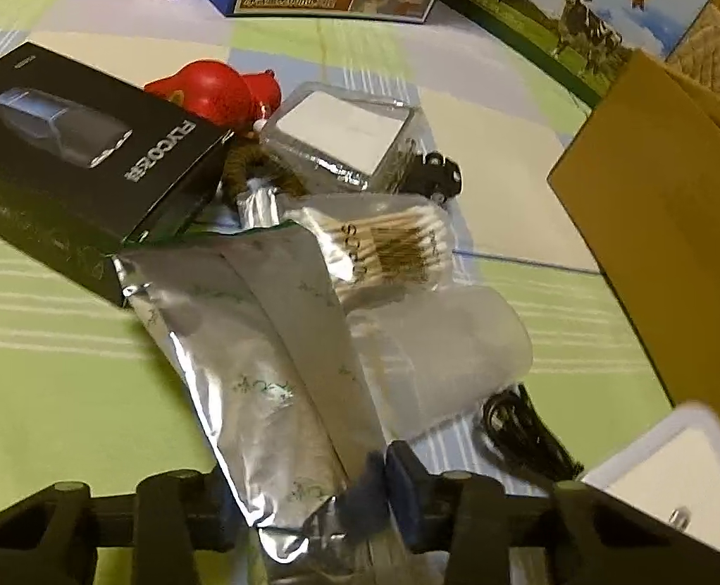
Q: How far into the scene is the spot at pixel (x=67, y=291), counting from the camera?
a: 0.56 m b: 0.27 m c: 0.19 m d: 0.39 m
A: c
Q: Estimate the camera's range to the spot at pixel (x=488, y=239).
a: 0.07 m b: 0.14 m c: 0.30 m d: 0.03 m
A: c
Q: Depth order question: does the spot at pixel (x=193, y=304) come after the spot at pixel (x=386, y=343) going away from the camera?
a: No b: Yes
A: a
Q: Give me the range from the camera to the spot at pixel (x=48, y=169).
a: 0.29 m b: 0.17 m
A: b
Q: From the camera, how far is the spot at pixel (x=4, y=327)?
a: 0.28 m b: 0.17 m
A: b
